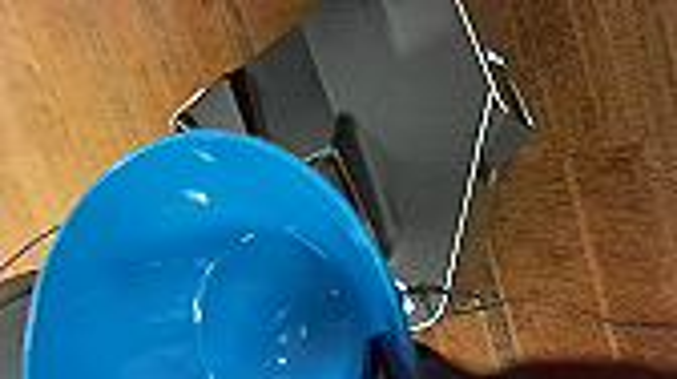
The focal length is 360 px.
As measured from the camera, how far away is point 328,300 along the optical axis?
0.551 ft

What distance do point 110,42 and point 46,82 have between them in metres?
0.533

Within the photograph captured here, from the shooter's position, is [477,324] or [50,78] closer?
[477,324]

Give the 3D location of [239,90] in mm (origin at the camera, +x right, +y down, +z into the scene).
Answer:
(-192, -194, 715)

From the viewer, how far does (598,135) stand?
0.647 meters

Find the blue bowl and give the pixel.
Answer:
(203, 272)

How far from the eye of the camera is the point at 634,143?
627 mm

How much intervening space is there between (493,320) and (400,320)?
0.821 m

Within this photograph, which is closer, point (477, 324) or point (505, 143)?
point (505, 143)

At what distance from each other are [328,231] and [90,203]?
0.329 feet

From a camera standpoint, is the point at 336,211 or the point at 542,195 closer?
the point at 336,211

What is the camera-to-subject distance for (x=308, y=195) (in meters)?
0.144

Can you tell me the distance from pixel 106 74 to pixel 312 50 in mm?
1094

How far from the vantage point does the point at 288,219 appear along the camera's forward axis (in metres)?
0.168

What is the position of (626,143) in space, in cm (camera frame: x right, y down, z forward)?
(50.3, -8.1, 63.2)

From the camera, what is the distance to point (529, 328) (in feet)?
2.590

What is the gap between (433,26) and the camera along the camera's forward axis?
47.6 cm

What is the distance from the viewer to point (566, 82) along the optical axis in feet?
2.137
